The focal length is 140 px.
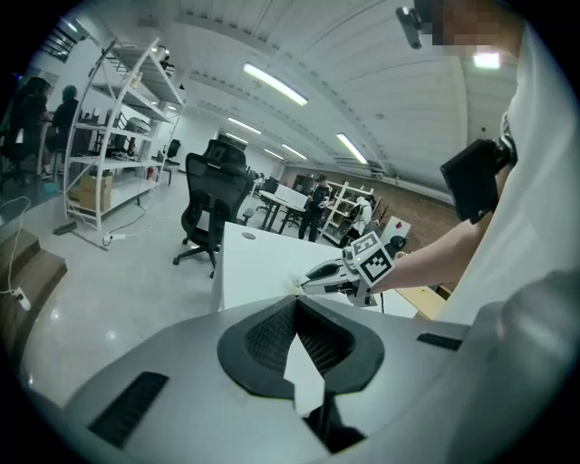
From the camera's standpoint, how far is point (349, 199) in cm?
422.8

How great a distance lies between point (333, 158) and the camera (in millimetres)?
4400

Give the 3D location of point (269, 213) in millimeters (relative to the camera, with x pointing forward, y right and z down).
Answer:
(2925, -526, -355)

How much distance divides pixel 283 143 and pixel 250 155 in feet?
4.572

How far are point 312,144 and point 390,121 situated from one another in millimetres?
2973

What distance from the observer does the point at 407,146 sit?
6.815ft

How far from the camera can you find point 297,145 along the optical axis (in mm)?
4862

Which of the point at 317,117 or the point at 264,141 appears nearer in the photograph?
the point at 317,117

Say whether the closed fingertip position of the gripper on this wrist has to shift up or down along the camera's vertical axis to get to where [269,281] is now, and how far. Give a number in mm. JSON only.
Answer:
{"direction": "down", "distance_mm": 78}

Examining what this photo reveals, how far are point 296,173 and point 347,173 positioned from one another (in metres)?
2.075

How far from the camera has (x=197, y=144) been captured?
4.314 meters

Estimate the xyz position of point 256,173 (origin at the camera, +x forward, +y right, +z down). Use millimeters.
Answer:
(5361, -1537, -2341)

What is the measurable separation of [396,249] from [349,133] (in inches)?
115.41

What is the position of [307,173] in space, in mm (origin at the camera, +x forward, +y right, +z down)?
(5380, 563, -2313)

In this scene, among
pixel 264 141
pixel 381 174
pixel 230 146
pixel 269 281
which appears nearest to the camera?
pixel 269 281

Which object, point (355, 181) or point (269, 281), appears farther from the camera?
point (355, 181)

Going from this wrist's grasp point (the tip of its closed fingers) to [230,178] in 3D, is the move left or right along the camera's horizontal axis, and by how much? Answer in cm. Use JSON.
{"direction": "left", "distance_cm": 41.6}

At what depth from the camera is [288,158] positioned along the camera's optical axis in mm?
5330

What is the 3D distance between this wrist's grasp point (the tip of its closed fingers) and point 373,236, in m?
0.222

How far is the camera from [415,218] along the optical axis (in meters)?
2.897

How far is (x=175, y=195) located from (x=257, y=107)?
9.905 ft

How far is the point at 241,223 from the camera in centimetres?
126.8

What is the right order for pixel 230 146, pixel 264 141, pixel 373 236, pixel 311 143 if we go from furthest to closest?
pixel 264 141, pixel 311 143, pixel 230 146, pixel 373 236

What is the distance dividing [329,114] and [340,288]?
3.494 metres

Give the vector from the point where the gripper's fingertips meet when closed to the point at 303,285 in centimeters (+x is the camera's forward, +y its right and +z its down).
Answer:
(17.8, 1.2, 7.0)

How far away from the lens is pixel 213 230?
979mm

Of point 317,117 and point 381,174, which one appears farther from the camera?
point 381,174
